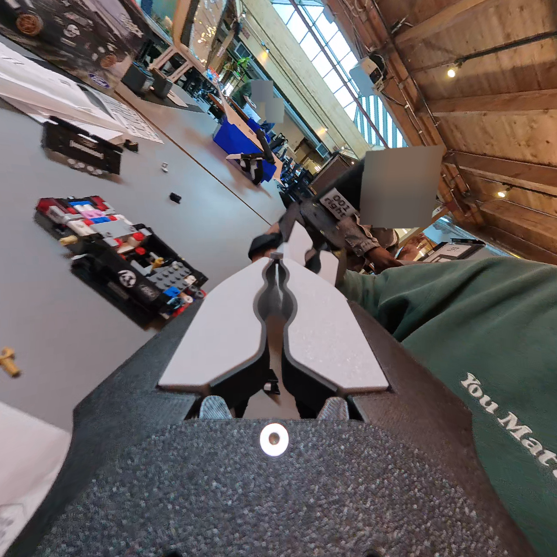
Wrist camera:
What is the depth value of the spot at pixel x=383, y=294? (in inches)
Depth: 18.7 inches.
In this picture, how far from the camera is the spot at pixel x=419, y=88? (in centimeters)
That's 423.7 centimeters.
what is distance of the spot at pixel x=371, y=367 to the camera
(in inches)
2.7 inches from the camera.
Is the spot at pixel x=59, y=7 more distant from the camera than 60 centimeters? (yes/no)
no
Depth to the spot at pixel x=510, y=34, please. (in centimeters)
Looks like 261.9 centimeters.
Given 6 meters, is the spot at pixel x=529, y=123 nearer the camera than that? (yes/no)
yes
